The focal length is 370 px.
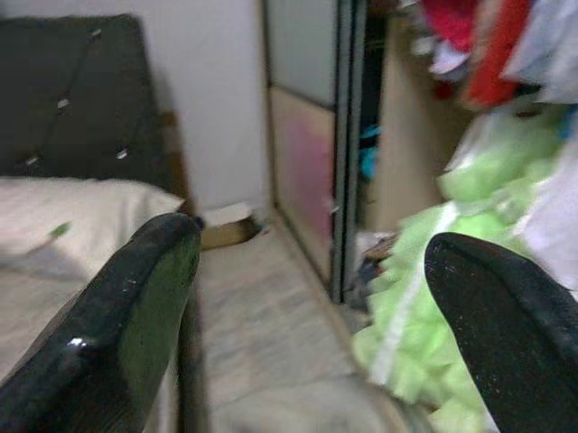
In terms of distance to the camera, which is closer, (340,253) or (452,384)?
(452,384)

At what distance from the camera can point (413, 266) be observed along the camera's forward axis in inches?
29.65

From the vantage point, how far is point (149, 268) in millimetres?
69

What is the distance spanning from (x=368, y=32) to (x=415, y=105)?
22.3 cm

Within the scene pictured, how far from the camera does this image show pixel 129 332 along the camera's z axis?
0.203ft

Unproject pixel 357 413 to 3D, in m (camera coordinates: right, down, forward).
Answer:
(0.164, 0.498, 0.920)

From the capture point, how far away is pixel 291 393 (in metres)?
0.969

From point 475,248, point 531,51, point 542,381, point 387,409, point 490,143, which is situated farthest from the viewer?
point 387,409

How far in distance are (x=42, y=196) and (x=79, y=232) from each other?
192 millimetres

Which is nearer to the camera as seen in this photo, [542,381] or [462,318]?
[542,381]

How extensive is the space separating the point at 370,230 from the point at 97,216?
0.748m

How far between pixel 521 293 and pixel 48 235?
99.7 centimetres

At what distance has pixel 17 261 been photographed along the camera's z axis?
86.5cm

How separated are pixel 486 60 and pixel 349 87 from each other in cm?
39.8

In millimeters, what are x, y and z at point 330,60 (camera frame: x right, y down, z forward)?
(99, -393, 932)

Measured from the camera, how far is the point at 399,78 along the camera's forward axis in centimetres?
92.4

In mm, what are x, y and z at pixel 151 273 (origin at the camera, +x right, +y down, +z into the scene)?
(-26, 11, 69)

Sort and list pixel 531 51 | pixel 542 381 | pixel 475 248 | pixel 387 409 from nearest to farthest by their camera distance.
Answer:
pixel 542 381
pixel 475 248
pixel 531 51
pixel 387 409

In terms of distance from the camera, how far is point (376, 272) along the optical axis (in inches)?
37.55

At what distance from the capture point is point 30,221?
2.897ft

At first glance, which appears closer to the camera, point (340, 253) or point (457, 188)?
point (457, 188)

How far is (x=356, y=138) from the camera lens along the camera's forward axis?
0.962 meters

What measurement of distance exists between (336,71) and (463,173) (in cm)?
42.2
